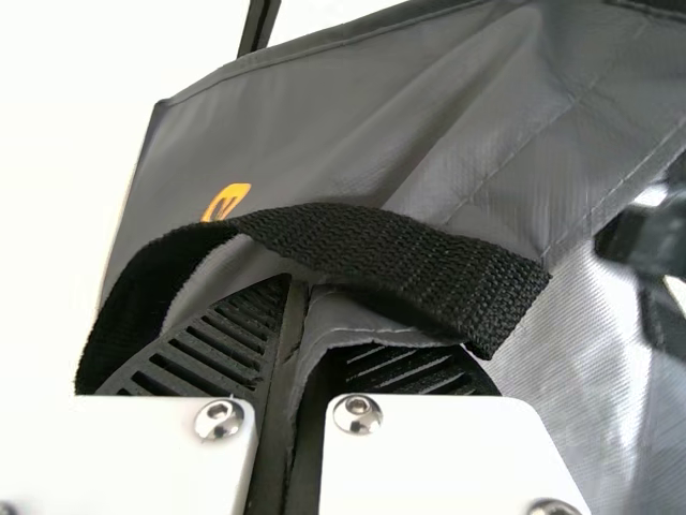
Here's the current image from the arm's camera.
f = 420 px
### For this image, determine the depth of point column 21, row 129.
411 millimetres

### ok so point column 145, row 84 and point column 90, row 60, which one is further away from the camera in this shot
point column 145, row 84

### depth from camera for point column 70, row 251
456 millimetres

